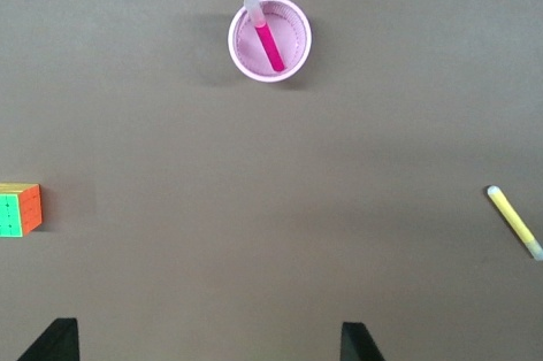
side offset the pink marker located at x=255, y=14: 2.9 cm to the right
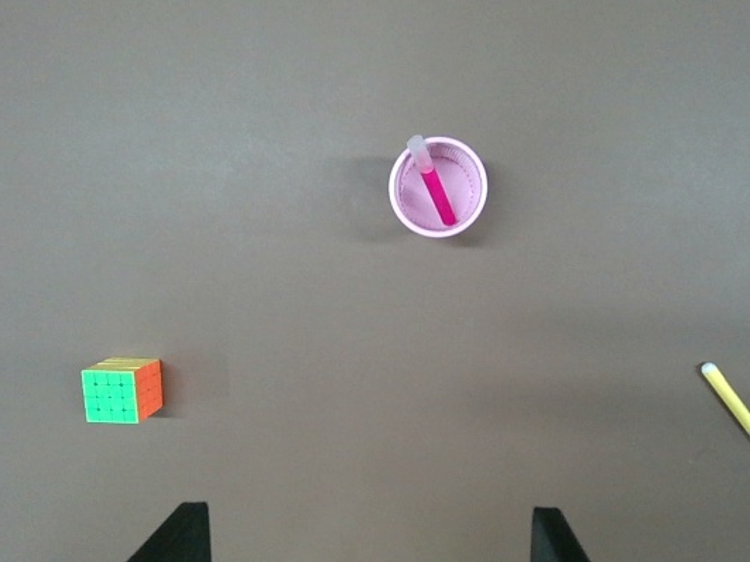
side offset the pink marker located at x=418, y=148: 2.2 cm to the right
